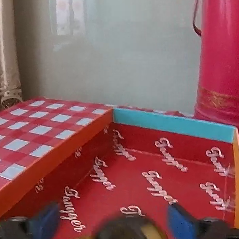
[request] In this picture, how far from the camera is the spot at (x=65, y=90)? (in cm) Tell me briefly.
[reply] Depth: 63.6 cm.
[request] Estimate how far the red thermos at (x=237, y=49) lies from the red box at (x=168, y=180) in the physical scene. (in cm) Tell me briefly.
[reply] Somewhere around 21.2 cm.
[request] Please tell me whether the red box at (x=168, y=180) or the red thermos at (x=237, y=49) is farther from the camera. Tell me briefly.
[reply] The red thermos is the farther one.
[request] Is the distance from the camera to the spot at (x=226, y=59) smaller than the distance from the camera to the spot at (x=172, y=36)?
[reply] yes
